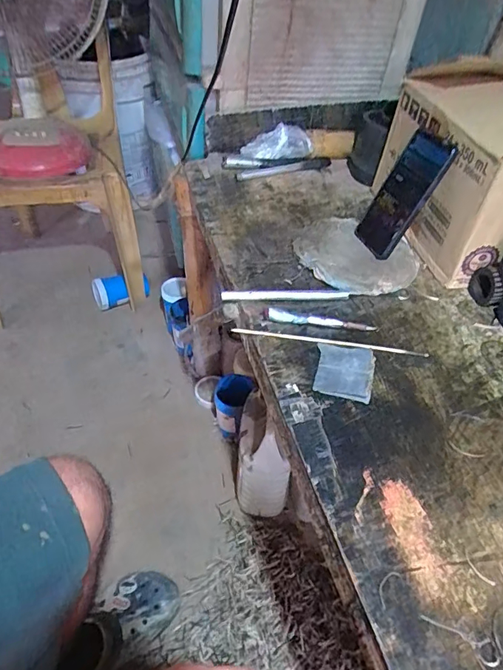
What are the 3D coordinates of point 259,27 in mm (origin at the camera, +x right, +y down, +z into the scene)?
(13, -519, 776)

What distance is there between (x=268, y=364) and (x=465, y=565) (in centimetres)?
25.6

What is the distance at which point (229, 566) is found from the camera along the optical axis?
2.772ft

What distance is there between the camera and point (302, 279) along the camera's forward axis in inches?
24.43

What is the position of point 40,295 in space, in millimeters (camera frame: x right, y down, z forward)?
(-628, -118, 1365)

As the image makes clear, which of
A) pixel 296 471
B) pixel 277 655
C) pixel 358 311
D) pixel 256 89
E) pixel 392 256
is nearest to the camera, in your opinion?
pixel 296 471

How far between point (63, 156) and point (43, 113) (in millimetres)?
133

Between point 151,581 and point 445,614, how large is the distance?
58.1 centimetres

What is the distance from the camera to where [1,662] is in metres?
0.349

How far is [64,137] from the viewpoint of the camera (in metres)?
1.035

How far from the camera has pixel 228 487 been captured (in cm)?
97.1

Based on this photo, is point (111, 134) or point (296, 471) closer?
point (296, 471)

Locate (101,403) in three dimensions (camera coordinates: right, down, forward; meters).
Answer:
(-0.356, 0.162, 1.091)

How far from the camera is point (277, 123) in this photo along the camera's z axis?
0.846 metres

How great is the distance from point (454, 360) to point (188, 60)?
2.163ft

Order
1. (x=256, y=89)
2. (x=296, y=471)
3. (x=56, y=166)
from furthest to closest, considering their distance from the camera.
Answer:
1. (x=56, y=166)
2. (x=256, y=89)
3. (x=296, y=471)

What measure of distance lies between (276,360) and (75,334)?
0.864 meters

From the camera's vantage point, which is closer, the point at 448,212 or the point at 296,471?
the point at 296,471

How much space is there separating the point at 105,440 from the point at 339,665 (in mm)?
616

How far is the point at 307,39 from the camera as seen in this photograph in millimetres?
789

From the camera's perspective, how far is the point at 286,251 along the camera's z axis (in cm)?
65.6

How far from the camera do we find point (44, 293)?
4.501 feet

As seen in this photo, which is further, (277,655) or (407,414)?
(277,655)
